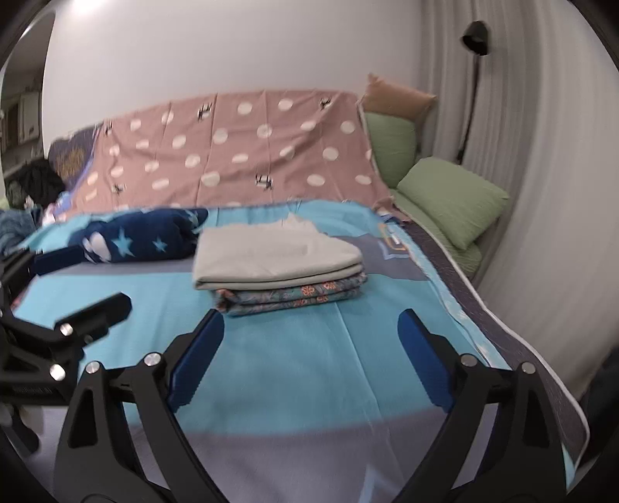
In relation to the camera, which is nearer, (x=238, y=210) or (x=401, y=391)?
(x=401, y=391)

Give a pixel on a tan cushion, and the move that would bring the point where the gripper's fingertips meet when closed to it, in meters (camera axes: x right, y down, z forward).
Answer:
[398, 98], offset (0.484, -0.831, 0.918)

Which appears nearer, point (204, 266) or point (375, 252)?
point (204, 266)

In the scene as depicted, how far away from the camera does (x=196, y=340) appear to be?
0.274ft

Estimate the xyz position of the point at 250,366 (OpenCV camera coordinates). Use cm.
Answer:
(-6.2, 12.7, 22.1)

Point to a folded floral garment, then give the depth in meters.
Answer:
(293, 296), 0.293 meters

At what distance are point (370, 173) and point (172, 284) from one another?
926 mm

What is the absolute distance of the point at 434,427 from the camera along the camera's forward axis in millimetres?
170

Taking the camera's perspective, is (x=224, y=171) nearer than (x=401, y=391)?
No

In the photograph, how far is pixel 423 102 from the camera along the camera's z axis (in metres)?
1.054

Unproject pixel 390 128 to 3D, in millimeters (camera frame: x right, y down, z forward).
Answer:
(437, -630, 1123)

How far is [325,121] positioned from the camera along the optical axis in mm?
1032

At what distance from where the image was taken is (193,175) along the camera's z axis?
79.5cm

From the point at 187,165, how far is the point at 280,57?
76.9 cm

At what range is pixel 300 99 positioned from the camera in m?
1.042

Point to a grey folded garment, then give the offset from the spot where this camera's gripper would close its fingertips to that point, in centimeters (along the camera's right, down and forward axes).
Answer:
[270, 254], offset (-5.6, -2.4, 20.4)

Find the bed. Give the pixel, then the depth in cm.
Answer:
(309, 367), 23.0 cm

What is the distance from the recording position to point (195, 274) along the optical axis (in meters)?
0.258

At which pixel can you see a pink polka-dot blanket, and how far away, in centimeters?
(247, 154), 92.3 centimeters

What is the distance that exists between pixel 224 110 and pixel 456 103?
1.200 m

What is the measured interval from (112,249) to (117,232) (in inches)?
1.61

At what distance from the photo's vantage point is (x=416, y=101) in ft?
3.453
